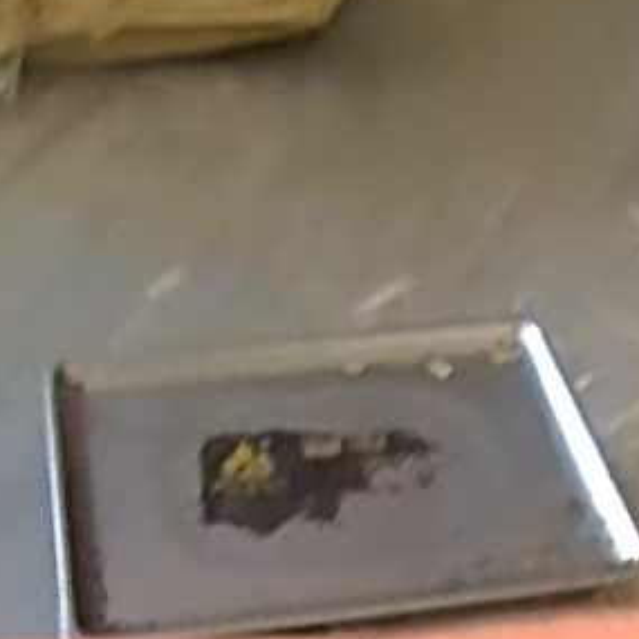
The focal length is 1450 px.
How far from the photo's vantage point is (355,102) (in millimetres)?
1429

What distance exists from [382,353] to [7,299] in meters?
0.36

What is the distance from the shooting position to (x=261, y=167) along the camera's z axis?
136.9 cm

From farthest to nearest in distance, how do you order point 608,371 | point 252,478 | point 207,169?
point 207,169, point 608,371, point 252,478

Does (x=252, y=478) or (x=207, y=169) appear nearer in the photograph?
(x=252, y=478)

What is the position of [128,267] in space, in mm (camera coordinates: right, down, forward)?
(-159, -43, 1221)

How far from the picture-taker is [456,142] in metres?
1.40

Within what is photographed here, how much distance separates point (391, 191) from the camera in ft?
4.45

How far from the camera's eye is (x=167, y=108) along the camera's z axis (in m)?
1.39

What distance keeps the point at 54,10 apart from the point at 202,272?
12.61 inches

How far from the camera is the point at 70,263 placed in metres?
1.22

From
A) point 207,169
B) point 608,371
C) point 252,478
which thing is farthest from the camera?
point 207,169

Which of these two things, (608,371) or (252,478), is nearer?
(252,478)

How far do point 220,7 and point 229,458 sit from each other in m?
0.62

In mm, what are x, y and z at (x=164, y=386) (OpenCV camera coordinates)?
(-101, 44, 950)

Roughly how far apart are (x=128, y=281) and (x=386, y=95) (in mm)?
367

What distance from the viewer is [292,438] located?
3.037 ft

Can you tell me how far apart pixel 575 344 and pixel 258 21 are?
47.5 centimetres

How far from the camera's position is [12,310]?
1190 mm

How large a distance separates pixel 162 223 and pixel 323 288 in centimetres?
14.9

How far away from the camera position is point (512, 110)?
1.43m

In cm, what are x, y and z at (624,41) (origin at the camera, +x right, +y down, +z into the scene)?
(31.8, -28.9, 153.0)

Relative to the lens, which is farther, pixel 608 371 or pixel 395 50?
pixel 395 50
